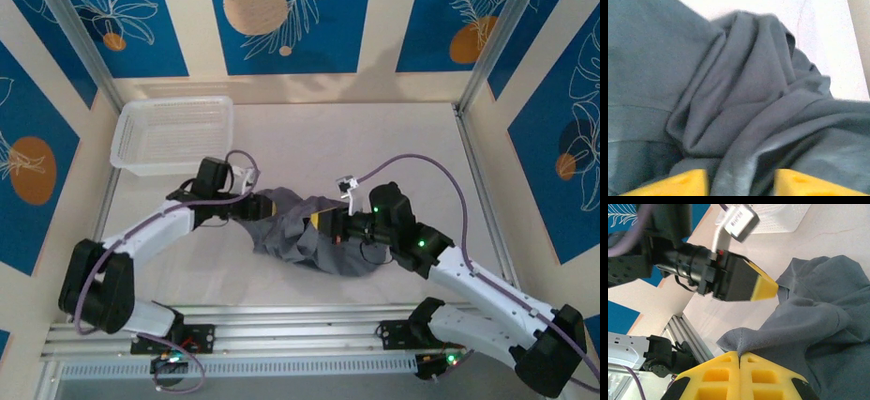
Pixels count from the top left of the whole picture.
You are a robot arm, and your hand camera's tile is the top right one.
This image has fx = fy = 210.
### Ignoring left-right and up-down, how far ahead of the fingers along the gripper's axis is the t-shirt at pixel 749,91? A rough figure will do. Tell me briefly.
Close to 93 mm.

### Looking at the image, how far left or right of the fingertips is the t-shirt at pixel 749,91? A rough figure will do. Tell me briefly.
Best guess: 7 mm to the right.

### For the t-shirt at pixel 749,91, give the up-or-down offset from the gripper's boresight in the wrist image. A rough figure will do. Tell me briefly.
Around 3 mm up, I think.

